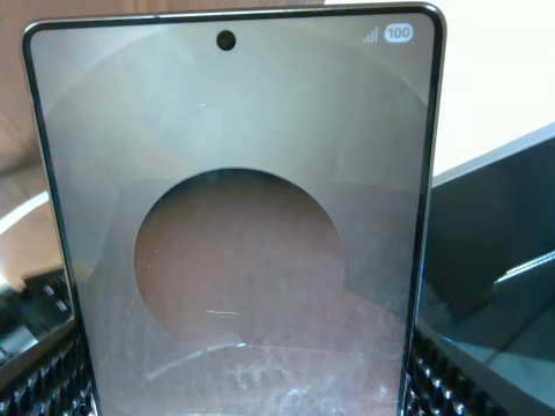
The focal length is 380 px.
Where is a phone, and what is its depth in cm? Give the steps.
Position in the image: (237, 121)
Endpoints: (53, 209), (426, 209)
Apparent size = 426 - 53 = 373 px
Physical size ≈ 8.5 cm
Distance = focal length · physical size / apparent size = 380 · 8.5 / 373 = 8.7 cm
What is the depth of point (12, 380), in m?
0.06
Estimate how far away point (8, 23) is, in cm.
31.1
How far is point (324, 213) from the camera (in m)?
0.09
